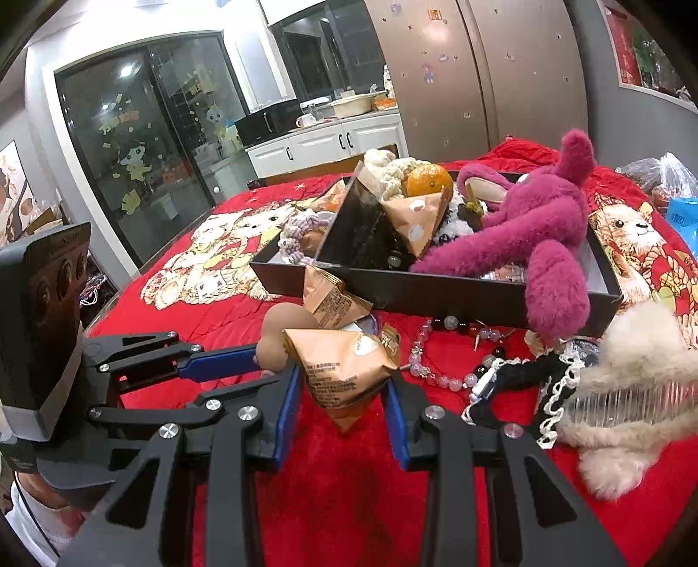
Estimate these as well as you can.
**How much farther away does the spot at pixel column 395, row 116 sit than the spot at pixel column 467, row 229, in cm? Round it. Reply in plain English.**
The depth offset of the spot at pixel column 395, row 116 relative to the spot at pixel column 467, row 229 is 121 centimeters.

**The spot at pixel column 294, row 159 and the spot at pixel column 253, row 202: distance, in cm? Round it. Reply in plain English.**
Taking depth into account, the spot at pixel column 294, row 159 and the spot at pixel column 253, row 202 are 150 centimeters apart.

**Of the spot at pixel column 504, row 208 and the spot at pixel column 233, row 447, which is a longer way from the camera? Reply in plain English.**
Depth comparison of the spot at pixel column 504, row 208 and the spot at pixel column 233, row 447: the farther is the spot at pixel column 504, row 208.

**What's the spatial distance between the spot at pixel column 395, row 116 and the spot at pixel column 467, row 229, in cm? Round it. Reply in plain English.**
The distance of the spot at pixel column 395, row 116 from the spot at pixel column 467, row 229 is about 157 centimeters.

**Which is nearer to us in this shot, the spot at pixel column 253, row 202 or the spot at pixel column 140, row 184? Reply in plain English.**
Weighing the spot at pixel column 253, row 202 against the spot at pixel column 140, row 184 for camera distance, the nearer is the spot at pixel column 253, row 202.

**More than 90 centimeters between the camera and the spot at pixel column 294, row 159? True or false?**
True

